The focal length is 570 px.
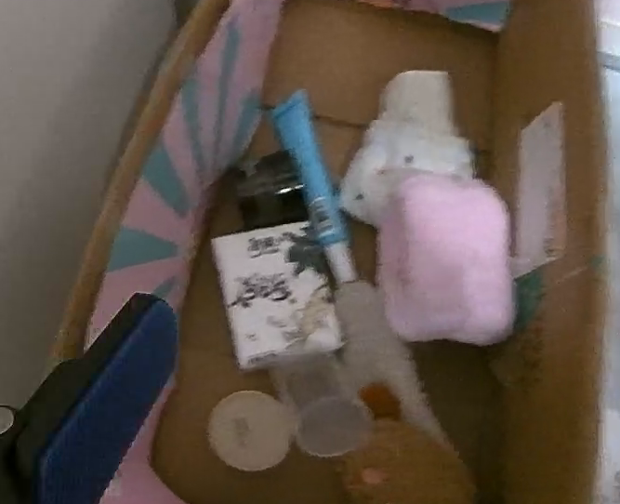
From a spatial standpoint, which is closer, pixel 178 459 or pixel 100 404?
pixel 100 404

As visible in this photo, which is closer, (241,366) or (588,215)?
(588,215)

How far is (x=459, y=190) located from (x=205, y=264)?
13.6cm

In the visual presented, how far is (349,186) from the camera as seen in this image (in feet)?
0.998

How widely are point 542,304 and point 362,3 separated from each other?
0.230 m

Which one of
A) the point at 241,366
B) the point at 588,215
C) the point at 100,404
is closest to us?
the point at 100,404

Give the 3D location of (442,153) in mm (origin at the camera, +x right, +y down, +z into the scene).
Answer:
(69, -51, 293)

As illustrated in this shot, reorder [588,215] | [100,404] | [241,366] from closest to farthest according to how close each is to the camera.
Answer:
[100,404] < [588,215] < [241,366]

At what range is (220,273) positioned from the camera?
280 mm

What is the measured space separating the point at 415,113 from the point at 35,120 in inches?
7.57

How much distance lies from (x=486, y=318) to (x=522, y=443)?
0.189 ft

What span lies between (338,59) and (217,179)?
0.112 meters

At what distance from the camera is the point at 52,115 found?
24.0cm

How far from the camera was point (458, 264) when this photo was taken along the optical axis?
0.241m

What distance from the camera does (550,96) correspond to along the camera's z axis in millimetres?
250

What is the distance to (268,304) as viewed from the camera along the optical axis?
0.274 metres

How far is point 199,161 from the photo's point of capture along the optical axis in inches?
10.63

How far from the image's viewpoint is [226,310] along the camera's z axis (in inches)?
11.52

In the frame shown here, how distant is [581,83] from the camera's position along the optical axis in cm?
22.2

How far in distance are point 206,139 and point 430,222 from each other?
11.2cm

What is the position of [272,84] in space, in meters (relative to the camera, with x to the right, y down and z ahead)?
(-0.024, -0.100, 0.338)

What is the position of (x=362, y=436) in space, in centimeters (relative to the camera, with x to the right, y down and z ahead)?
(2.0, 7.9, 23.6)
